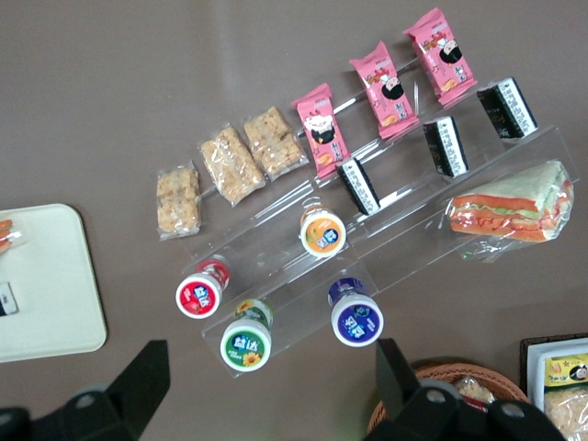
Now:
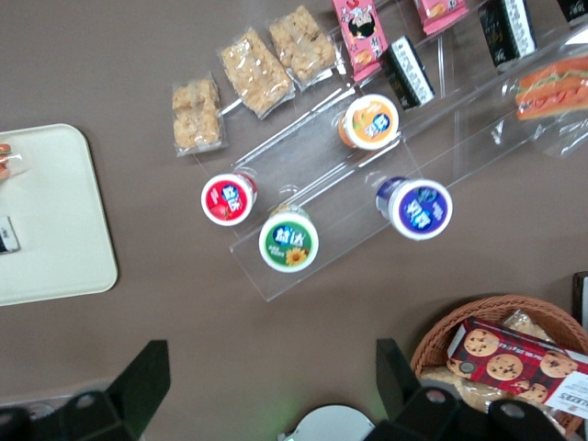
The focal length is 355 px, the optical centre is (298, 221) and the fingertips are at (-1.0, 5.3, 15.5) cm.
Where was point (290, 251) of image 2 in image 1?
[246, 355]
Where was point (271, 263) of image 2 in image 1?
[230, 363]
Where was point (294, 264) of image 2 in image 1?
[250, 365]
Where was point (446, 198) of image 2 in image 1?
[377, 314]
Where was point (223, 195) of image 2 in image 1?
[195, 293]
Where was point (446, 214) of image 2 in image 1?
[379, 326]
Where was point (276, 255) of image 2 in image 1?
[234, 358]
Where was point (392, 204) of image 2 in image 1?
[333, 317]
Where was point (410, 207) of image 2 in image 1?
[347, 321]
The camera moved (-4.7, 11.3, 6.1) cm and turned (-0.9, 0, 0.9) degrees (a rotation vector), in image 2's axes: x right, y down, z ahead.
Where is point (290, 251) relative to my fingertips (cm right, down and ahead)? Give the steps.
Same point in image 1: (246, 355)
Lens distortion: small
With the camera's turn undone = (246, 355) rotated by (0.9, 0, -0.9) degrees = (248, 349)
Disparity in y = 349 − 251 = 98 px
Pixels from centre = 349 − 221 = 128 px
Depth = (focal length × move down − pixels from centre × move ahead) ÷ disparity = (355 × 11.3 − 128 × 6.1) ÷ 98 = (4011.5 − 780.8) ÷ 98 = 3230.7 ÷ 98 = 33.0 cm
Right of the camera = (x − centre x) × depth ÷ focal length = (290 − 298) × 33.0 ÷ 355 = -0.7 cm
Down from the camera = (y − centre y) × depth ÷ focal length = (251 − 221) × 33.0 ÷ 355 = 2.8 cm
From the fingertips = (right, down, depth) − fingertips = (-0.7, 2.8, 33.0) − (-1.0, 5.3, 15.5) = (0.3, -2.5, 17.5) cm
Would the fingertips close on that exact spot? no
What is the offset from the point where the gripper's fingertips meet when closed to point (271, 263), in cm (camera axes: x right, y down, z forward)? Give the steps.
Same point in image 1: (230, 363)
Lens distortion: small
With the camera's turn undone = (230, 363) rotated by (0.9, 0, -0.9) degrees = (233, 358)
Disparity in y = 358 − 263 = 95 px
Pixels from centre = 358 − 221 = 137 px
Depth = (focal length × move down − pixels from centre × move ahead) ÷ disparity = (355 × 11.3 − 137 × 6.1) ÷ 95 = (4011.5 − 835.7) ÷ 95 = 3175.8 ÷ 95 = 33.4 cm
Right of the camera = (x − centre x) × depth ÷ focal length = (271 − 298) × 33.4 ÷ 355 = -2.5 cm
Down from the camera = (y − centre y) × depth ÷ focal length = (263 − 221) × 33.4 ÷ 355 = 4.0 cm
From the fingertips = (right, down, depth) − fingertips = (-2.5, 4.0, 33.4) − (-1.0, 5.3, 15.5) = (-1.5, -1.3, 17.9) cm
Would the fingertips close on that exact spot? no
